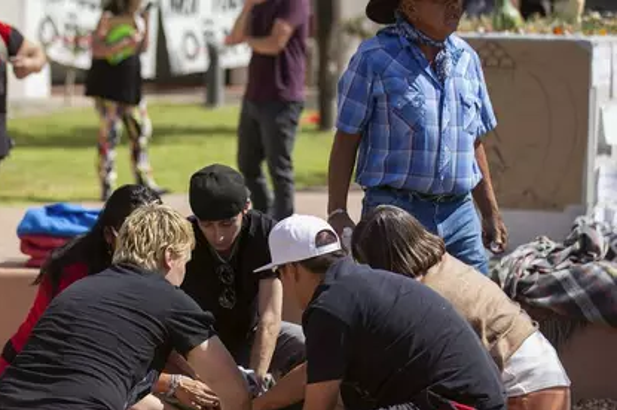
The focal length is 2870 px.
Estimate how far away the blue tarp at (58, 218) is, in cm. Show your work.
Edges: (20, 219), (96, 220)
Actual span: about 34.5 cm
Apparent span = sqrt((96 - 20)^2 + (220 - 219)^2) = 76 px
Depth = focal length * actual span / apparent span = 2870 * 34.5 / 76 = 1302.8 cm
